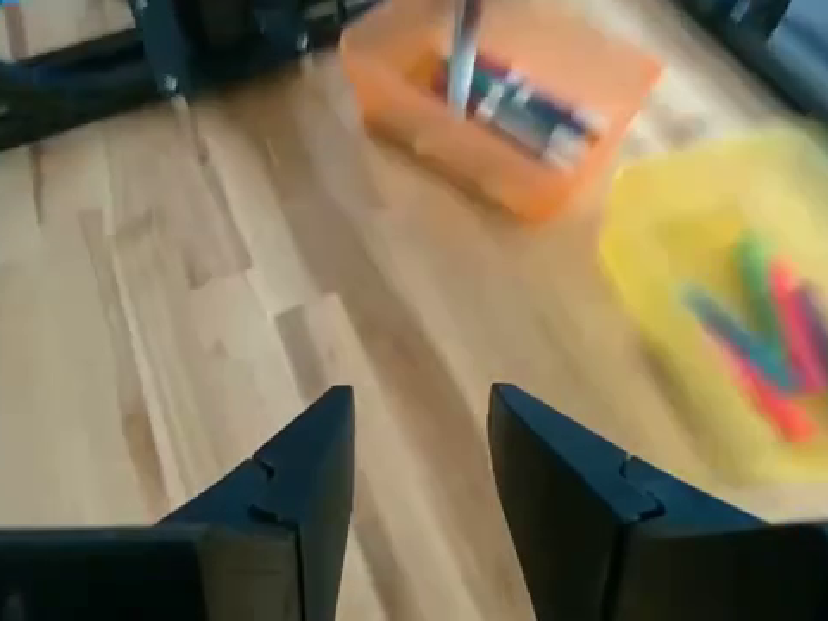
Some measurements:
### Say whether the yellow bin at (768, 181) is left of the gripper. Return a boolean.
False

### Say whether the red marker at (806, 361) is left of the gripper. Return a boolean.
False

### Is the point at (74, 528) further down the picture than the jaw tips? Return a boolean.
True.

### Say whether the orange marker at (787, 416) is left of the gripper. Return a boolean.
False

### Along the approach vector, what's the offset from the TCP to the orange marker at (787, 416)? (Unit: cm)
Still 17.2 centimeters.

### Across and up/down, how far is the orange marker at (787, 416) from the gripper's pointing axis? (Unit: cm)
Move 21.8 centimeters right and 10.7 centimeters down.

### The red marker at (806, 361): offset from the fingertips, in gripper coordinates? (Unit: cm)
Move the gripper 23.7 centimeters right, 8.3 centimeters down and 19.3 centimeters forward.

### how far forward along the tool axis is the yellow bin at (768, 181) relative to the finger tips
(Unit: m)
Looks like 0.262 meters.

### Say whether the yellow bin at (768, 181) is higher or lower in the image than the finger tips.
In the image, the yellow bin at (768, 181) appears higher than the finger tips.

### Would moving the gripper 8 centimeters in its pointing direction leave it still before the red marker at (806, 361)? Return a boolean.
True

